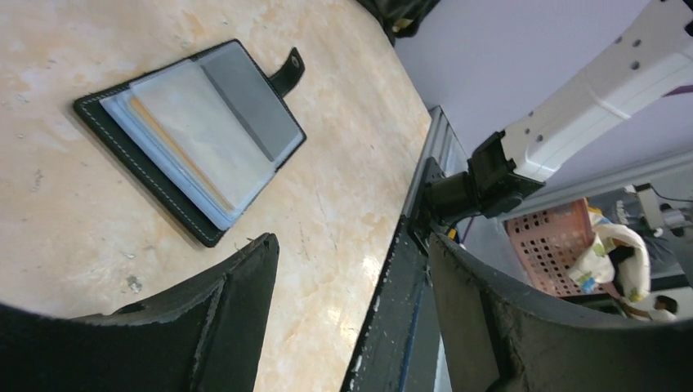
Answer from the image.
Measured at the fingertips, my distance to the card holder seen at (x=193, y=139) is 0.132 m.
